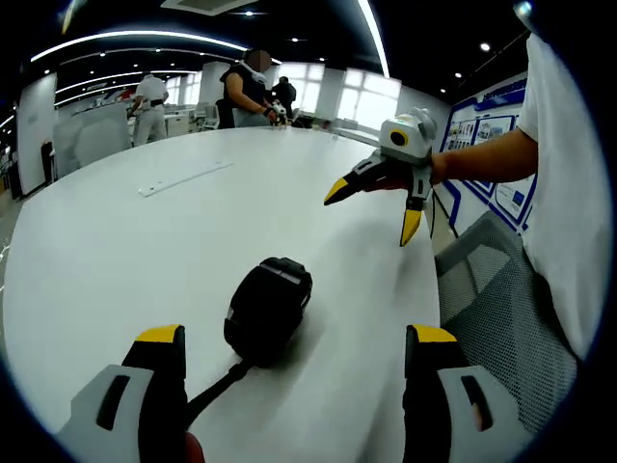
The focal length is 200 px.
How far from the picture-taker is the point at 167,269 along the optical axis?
219 millimetres

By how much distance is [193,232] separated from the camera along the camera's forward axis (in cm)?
28.7

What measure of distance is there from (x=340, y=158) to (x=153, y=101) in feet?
7.702

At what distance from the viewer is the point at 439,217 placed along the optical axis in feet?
8.758

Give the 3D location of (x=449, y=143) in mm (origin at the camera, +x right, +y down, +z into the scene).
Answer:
(3467, -2174, 3564)

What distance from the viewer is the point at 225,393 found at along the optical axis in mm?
125

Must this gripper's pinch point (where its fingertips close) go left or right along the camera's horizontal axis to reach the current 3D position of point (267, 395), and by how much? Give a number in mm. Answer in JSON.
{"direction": "left", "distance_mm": 35}

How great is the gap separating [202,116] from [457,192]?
499.7 cm

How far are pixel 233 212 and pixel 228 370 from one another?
0.273m

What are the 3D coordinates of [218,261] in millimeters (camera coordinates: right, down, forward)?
(-114, 36, 252)

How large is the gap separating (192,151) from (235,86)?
84.6 cm

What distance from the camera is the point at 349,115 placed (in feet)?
16.279

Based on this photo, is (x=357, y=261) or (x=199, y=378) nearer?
(x=199, y=378)

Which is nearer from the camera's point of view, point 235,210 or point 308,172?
point 235,210

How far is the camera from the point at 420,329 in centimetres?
8.7

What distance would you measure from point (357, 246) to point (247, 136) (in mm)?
969

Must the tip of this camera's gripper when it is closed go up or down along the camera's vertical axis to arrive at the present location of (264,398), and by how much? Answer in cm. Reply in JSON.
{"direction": "down", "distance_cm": 8.2}

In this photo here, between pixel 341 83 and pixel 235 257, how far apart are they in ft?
20.205

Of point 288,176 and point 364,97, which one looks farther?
point 364,97

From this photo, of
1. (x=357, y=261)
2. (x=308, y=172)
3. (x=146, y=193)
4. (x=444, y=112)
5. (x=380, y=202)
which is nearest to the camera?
(x=357, y=261)

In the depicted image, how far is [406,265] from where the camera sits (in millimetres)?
322

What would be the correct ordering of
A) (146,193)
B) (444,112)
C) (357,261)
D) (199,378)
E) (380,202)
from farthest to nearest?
(444,112)
(380,202)
(146,193)
(357,261)
(199,378)

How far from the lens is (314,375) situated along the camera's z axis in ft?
0.516

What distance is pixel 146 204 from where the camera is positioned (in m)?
0.322

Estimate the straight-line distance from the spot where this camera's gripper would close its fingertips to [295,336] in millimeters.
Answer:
88

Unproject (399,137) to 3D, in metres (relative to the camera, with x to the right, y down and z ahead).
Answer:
(0.130, -0.132, 0.233)

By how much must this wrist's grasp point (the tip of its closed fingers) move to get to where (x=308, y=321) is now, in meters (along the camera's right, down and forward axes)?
(0.002, 0.036, 0.093)
